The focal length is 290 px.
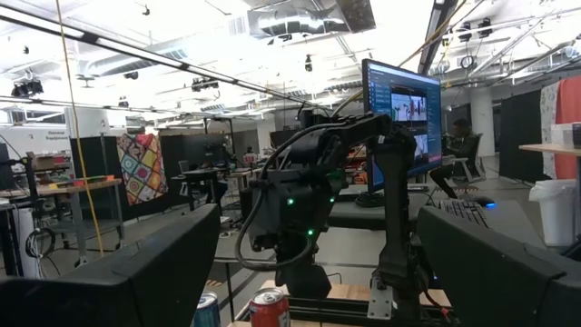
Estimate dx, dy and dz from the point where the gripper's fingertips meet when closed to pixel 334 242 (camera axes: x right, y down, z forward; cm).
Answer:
(46.8, 85.7, 328.7)

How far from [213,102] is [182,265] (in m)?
5.697

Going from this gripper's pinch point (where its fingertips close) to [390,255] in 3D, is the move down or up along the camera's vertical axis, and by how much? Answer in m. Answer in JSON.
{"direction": "down", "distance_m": 0.170}

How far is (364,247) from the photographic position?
10.329ft

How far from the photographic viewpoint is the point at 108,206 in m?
3.993

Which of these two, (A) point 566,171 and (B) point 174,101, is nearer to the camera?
(A) point 566,171

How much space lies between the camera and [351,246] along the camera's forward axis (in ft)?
10.529

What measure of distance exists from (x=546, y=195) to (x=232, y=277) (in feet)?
10.299

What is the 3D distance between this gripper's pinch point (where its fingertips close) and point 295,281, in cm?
32.0

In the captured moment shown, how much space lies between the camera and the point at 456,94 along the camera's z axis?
5.221 metres

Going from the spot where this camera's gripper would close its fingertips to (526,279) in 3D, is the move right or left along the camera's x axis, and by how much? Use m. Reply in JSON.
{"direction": "right", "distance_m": 0.040}

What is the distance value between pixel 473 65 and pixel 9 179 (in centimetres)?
636.9

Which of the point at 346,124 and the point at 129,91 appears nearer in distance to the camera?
the point at 346,124

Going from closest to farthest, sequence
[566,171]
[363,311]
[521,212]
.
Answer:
1. [363,311]
2. [521,212]
3. [566,171]

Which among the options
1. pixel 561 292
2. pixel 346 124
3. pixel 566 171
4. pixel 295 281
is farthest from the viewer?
pixel 566 171

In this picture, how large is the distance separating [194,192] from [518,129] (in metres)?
5.489

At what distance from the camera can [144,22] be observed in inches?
142.48

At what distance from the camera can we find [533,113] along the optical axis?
465.0 centimetres

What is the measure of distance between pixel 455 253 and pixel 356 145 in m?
0.379

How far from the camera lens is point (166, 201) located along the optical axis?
5.777 m

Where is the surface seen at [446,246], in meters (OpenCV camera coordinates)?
(0.047, 0.024, 0.089)

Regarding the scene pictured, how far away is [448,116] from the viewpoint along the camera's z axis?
5.264 m

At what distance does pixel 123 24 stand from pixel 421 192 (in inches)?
156.01

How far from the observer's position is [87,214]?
147.39 inches

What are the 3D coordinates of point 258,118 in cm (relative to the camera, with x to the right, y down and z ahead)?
(-66.4, -90.8, 561.1)

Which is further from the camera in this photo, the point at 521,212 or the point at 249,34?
the point at 249,34

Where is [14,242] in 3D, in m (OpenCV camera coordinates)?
(-2.457, 0.667, 2.563)
